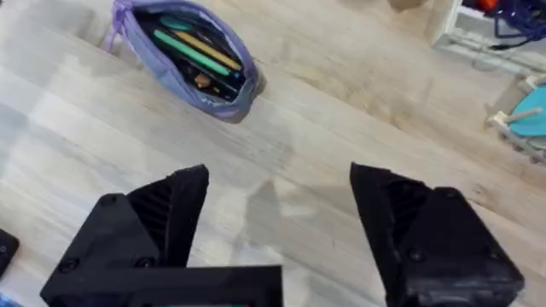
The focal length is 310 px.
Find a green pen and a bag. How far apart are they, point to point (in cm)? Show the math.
Green pen: pixel (167, 39), depth ≈ 41.3 cm
Bag: pixel (226, 106), depth ≈ 38.5 cm
Difference in the image plane ≈ 12.4 cm
Depth difference = 41.3 − 38.5 = 2.8 cm
Total distance = √(difference in the image plane² + depth difference²) = √(12.4² + 2.8²) = 12.7 cm
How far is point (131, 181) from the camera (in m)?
0.437
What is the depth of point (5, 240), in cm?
41.9
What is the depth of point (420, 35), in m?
0.450
